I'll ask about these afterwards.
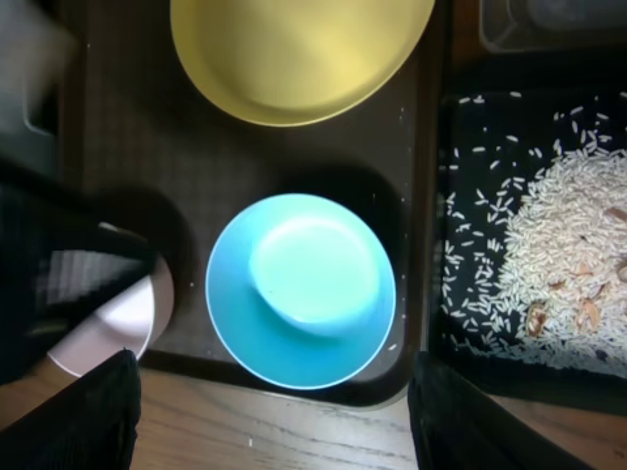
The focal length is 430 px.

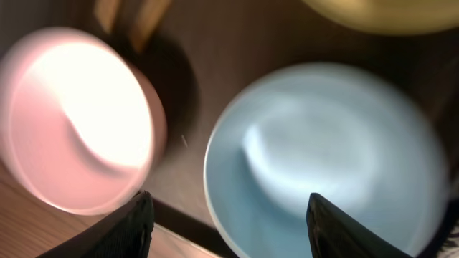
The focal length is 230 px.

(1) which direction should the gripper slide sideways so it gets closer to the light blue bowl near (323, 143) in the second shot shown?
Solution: Right
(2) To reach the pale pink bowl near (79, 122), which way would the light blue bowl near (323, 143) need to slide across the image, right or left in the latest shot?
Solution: Left
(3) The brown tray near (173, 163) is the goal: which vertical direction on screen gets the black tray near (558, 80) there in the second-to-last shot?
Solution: Down
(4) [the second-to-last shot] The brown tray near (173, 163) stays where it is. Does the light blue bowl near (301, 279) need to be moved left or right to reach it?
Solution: Left
